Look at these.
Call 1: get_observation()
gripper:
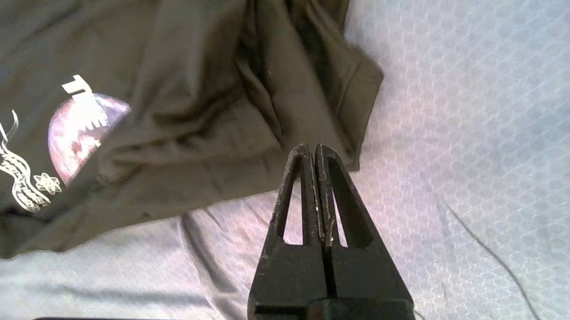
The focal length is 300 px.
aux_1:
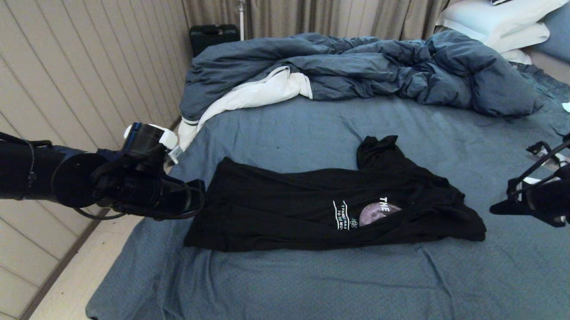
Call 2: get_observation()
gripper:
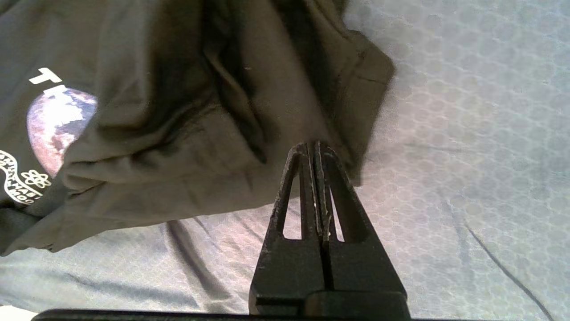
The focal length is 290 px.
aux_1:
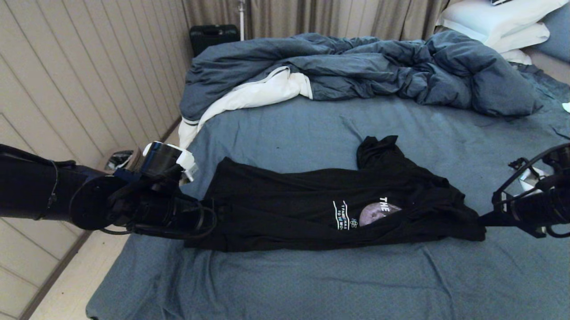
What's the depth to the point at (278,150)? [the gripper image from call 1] The depth of the point at (278,150) is 0.185 meters.
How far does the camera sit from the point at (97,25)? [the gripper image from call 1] The camera is separated from the point at (97,25) by 0.214 meters.
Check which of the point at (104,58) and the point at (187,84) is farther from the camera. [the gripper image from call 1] Ranking the point at (104,58) and the point at (187,84) by depth, the farther comes out as the point at (104,58).
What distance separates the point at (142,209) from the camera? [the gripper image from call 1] From the lens, the point at (142,209) is about 0.221 meters away.
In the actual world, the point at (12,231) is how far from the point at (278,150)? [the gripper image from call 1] Measured in 3D, the distance from the point at (12,231) to the point at (278,150) is 0.298 meters.
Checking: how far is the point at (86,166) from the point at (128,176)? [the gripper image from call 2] The actual distance between the point at (86,166) and the point at (128,176) is close to 0.025 meters.
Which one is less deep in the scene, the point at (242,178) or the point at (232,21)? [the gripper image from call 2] Comparing how far the point at (242,178) and the point at (232,21) are from the camera, the nearer is the point at (232,21).
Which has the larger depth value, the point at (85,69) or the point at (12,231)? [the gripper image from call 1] Between the point at (85,69) and the point at (12,231), the object deeper in the scene is the point at (12,231).
